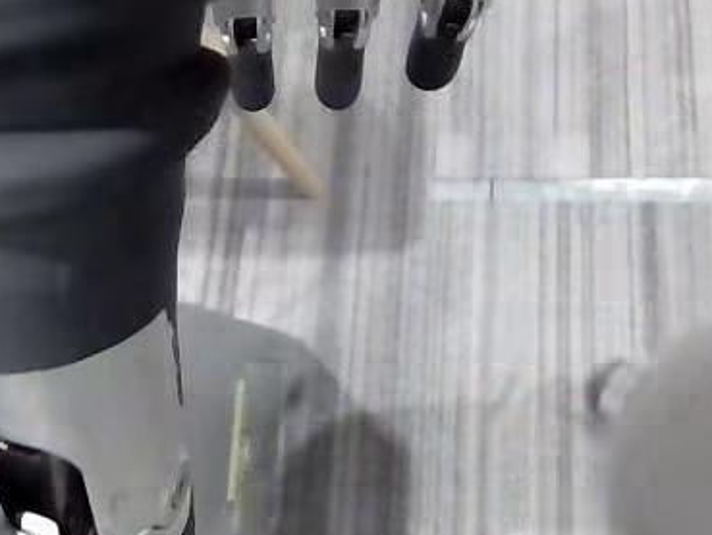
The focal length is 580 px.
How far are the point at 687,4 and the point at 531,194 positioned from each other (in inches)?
10.51

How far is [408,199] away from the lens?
67.2cm

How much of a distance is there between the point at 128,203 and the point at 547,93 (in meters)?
0.686

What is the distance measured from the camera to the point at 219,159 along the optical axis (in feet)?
2.396

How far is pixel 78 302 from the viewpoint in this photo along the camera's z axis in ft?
0.196

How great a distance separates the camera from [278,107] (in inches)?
28.81

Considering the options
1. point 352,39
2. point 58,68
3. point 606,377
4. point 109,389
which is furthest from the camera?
point 606,377

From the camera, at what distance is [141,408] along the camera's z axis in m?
0.077

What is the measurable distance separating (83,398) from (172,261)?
0.066 feet

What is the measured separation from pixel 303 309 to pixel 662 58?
0.470m

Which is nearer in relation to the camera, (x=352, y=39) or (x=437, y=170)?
(x=352, y=39)

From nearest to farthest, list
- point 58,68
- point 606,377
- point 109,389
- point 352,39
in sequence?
point 58,68 < point 109,389 < point 352,39 < point 606,377

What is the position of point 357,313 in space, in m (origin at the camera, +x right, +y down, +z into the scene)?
(0.000, 0.050, 0.652)

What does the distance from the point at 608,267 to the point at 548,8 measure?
1.017 ft

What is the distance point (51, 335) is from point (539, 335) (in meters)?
0.596

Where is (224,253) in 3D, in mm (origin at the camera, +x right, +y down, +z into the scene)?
(-161, -17, 698)

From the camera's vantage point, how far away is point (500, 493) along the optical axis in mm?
588

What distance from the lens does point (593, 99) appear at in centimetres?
66.2

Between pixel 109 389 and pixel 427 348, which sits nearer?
pixel 109 389

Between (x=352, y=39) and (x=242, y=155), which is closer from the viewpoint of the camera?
(x=352, y=39)

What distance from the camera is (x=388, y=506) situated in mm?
601

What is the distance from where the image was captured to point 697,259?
0.606 metres

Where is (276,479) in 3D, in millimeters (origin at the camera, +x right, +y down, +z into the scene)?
(-83, 219, 610)
